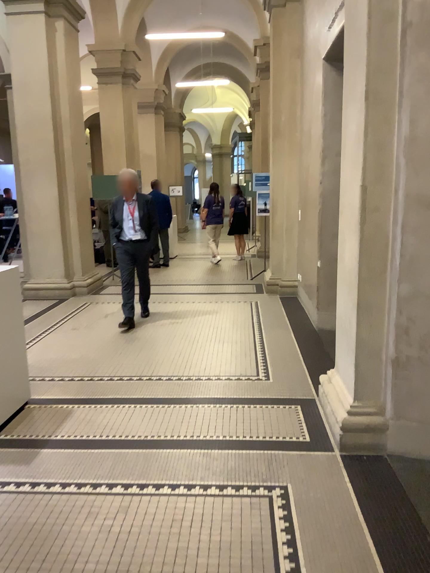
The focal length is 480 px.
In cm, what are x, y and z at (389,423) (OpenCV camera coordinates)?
(99, 81, 269)

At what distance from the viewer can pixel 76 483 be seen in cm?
243

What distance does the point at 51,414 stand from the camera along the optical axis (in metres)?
3.20

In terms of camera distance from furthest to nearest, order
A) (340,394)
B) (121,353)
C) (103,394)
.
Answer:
(121,353) → (103,394) → (340,394)

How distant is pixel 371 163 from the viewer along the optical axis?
249 cm

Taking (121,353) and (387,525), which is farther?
(121,353)

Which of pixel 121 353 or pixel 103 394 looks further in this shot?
pixel 121 353

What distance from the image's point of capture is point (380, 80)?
7.97 ft

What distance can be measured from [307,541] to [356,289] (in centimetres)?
128

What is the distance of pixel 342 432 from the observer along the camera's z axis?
2.73m

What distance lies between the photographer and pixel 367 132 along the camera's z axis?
2.46m

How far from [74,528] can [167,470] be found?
0.59 m

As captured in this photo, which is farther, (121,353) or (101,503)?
(121,353)

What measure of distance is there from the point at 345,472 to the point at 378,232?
4.18ft

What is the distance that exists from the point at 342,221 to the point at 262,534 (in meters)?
1.61

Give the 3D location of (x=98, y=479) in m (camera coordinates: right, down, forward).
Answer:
(-0.60, 1.03, 2.47)

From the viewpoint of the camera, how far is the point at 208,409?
3.26 m

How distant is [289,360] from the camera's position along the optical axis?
416cm

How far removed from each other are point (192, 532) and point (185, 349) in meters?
2.53

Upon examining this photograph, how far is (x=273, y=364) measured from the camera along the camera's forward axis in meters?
4.07

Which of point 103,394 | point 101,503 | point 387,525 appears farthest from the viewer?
point 103,394

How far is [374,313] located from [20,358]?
2.30m

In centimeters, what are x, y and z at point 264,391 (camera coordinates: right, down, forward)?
(37, 83, 353)
